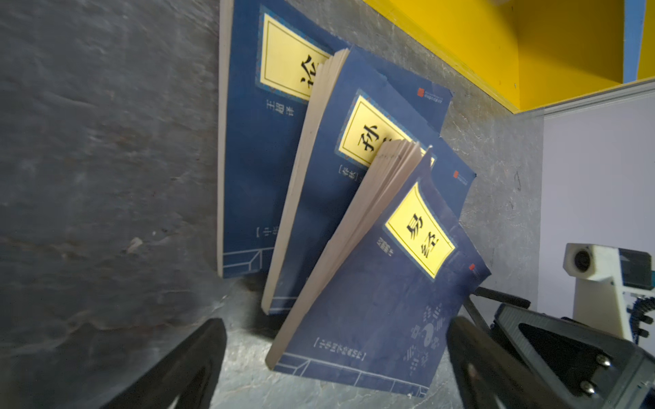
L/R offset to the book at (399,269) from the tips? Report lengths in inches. 1.9 in right
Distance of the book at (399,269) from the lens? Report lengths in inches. 6.1 in
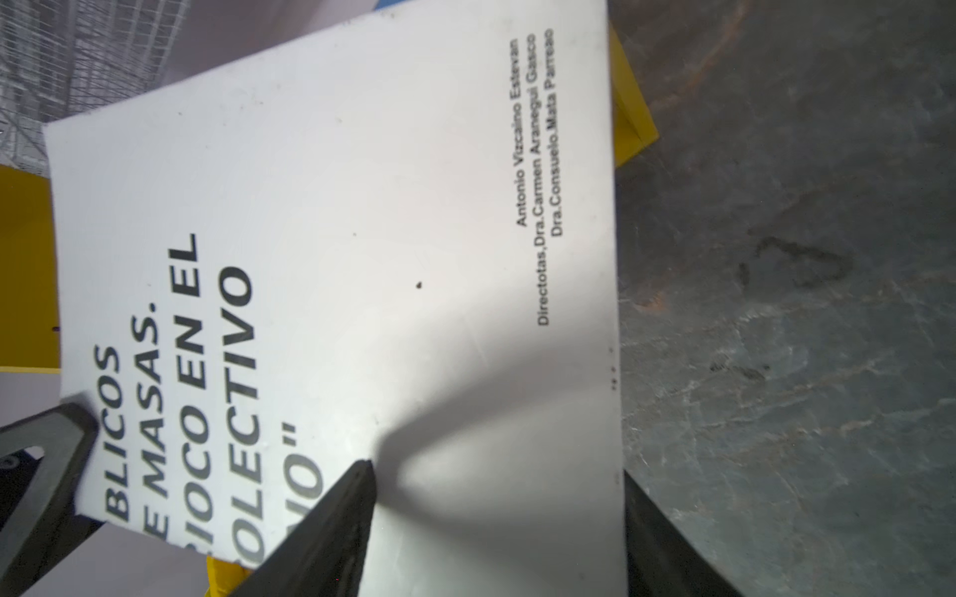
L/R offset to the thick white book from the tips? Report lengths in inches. 1.5 in left
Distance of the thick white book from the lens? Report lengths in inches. 3.6 in
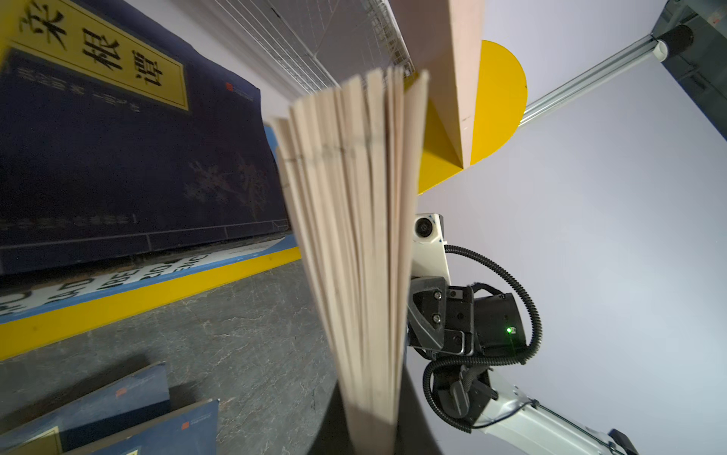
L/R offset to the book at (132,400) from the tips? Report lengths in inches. 9.1 in left
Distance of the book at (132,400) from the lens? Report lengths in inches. 10.0 in
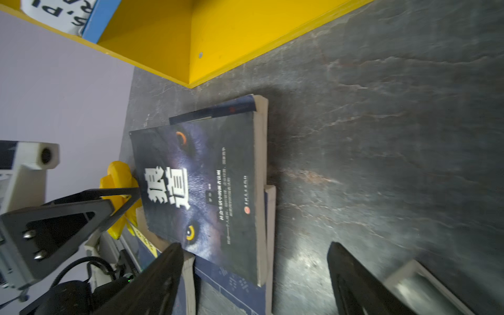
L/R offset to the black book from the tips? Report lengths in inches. 2.2 in left
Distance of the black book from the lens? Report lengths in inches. 7.5 in
